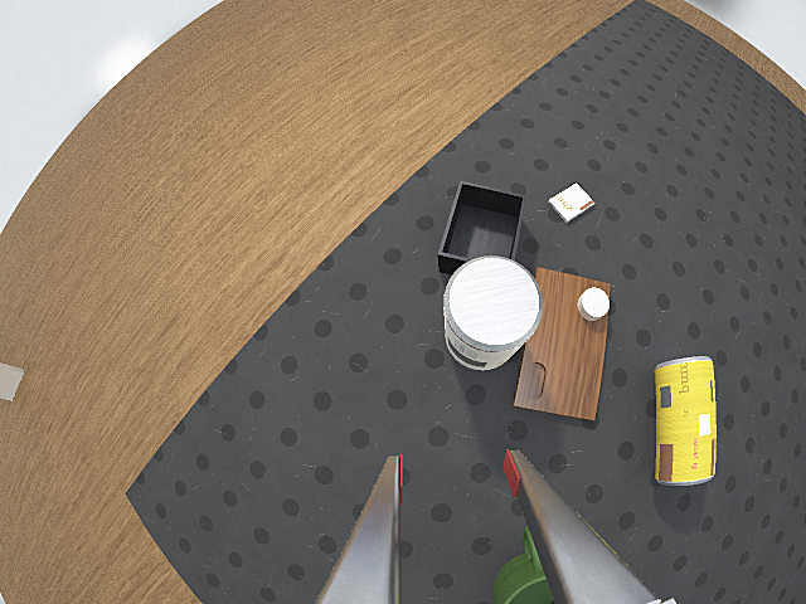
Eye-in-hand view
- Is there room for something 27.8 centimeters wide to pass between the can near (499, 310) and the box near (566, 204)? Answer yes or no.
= No
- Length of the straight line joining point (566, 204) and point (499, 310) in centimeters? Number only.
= 21.9
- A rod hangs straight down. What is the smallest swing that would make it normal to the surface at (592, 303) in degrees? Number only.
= 0
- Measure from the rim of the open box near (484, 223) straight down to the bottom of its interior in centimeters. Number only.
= 4.0
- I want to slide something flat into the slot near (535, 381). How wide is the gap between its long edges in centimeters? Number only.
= 1.9
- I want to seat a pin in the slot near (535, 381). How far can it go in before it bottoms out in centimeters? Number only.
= 0.6
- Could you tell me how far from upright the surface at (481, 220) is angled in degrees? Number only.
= 90
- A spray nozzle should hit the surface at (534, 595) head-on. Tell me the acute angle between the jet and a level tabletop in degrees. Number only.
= 90
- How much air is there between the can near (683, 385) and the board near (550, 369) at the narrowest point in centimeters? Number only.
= 5.8
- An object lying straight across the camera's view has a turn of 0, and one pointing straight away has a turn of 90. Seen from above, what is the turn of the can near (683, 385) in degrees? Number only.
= 87
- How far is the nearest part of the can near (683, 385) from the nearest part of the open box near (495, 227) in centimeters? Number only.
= 18.0
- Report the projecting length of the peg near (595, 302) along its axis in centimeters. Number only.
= 1.5
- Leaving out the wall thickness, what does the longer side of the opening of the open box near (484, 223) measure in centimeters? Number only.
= 8.5
